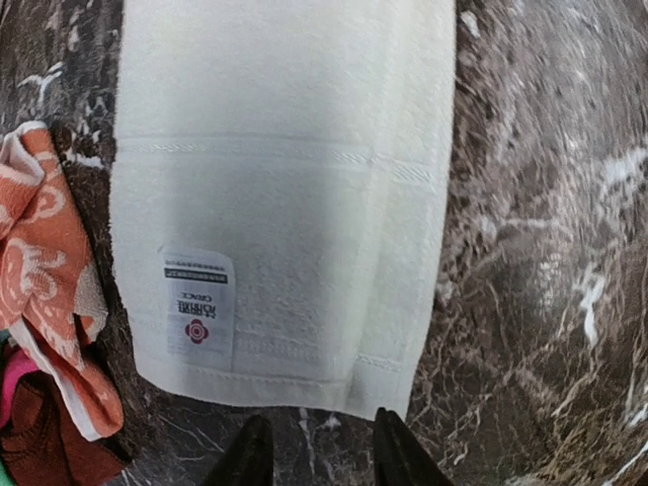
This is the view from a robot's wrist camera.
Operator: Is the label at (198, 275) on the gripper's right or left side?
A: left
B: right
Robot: A
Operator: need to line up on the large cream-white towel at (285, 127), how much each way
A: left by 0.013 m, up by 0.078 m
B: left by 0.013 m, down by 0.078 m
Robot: A
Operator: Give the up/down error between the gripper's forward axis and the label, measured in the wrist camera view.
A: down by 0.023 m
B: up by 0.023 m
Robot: B
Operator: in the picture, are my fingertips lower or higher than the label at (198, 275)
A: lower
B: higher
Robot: A
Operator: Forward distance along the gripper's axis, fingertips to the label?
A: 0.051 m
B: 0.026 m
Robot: A
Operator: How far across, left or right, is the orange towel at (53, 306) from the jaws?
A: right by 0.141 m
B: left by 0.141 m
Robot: B
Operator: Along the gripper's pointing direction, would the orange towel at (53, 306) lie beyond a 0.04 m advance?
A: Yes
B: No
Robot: A
